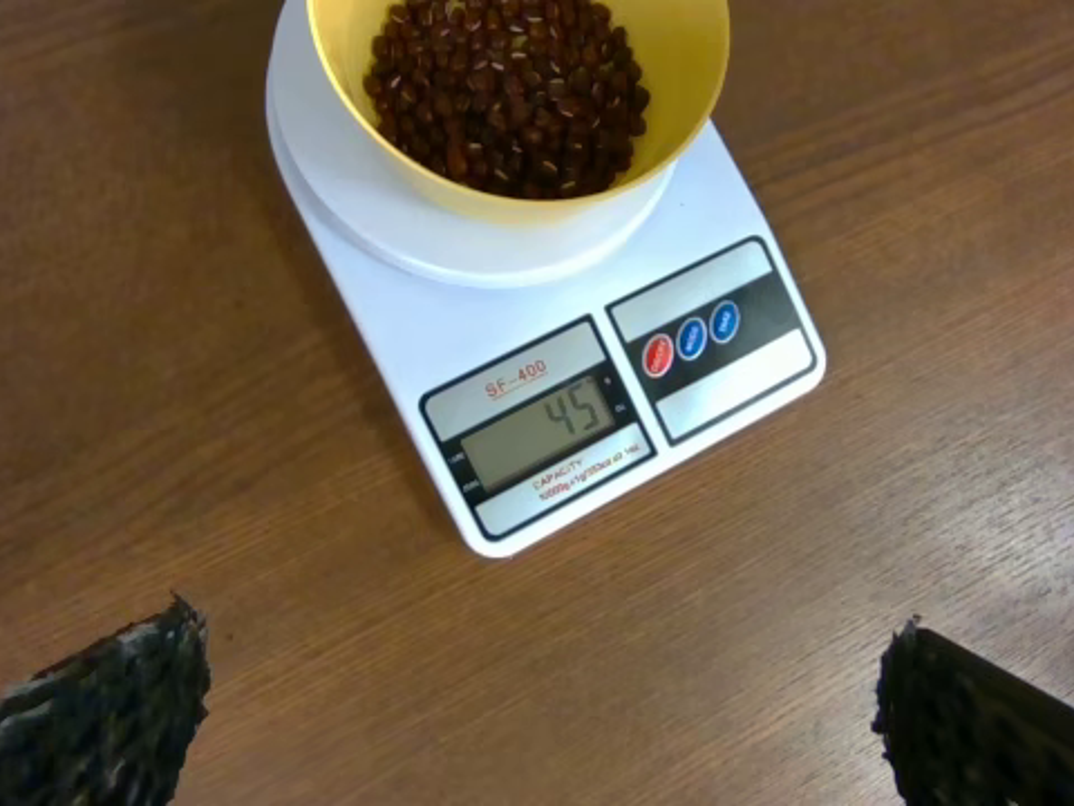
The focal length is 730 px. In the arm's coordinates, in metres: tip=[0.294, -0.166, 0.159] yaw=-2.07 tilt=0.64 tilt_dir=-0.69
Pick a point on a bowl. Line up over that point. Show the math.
Bowl: at (506, 90)
Where the gripper would land: (486, 579)
Offset right in the picture ~ 0.001 m
Offset up in the picture ~ 0.158 m
Picture right, in the arm's axes = (cos(yaw), sin(yaw)) = (cos(-2.07), sin(-2.07)) = (-0.479, -0.878)
Picture up, in the arm's axes = (-sin(yaw), cos(yaw)) = (0.878, -0.479)
Move = offset right * picture right + offset up * picture up = 0.001 * (-0.479, -0.878) + 0.158 * (0.878, -0.479) = (0.138, -0.077) m
Target = tip + move = (0.294, -0.166) + (0.138, -0.077) = (0.432, -0.243) m
Distance to move = sqrt(0.138**2 + (-0.077)**2) = 0.158 m
Lined up already (within 0.02 m)? 0.158 >= 0.02, so no
